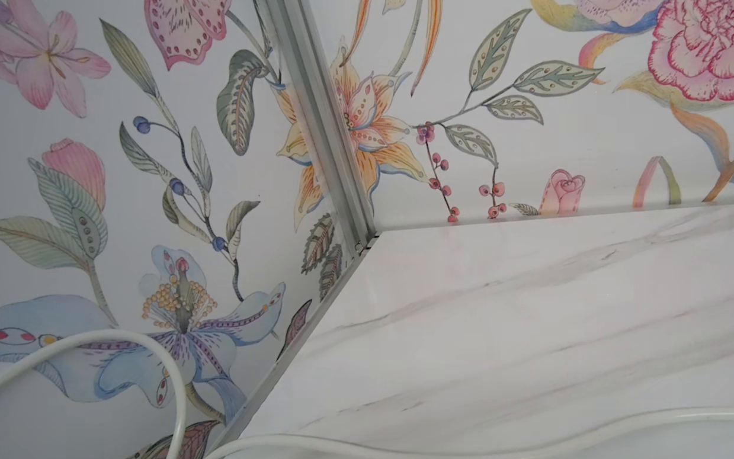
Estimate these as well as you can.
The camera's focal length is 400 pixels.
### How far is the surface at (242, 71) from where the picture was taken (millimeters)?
Looks like 475 millimeters.

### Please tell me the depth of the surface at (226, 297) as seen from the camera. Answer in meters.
Looks like 0.428 meters.

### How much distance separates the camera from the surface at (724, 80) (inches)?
13.6 inches from the camera.

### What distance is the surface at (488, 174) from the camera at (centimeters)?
It's about 48.3 centimeters away.

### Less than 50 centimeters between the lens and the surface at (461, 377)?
yes

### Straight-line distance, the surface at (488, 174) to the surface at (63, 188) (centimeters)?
Somewhere around 39.2 centimeters.

